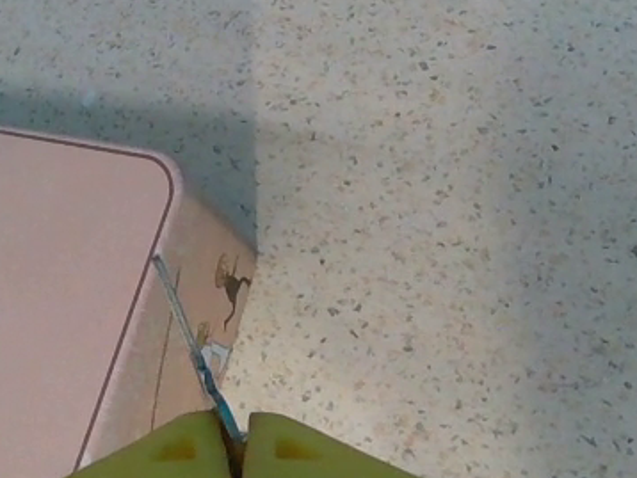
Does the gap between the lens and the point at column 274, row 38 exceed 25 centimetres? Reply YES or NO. YES
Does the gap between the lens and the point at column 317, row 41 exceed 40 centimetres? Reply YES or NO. NO
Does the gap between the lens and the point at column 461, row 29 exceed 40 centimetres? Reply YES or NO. NO
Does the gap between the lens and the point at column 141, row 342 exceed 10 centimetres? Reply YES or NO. YES
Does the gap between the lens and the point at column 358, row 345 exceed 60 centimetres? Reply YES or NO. NO
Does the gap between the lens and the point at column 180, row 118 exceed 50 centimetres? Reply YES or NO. NO
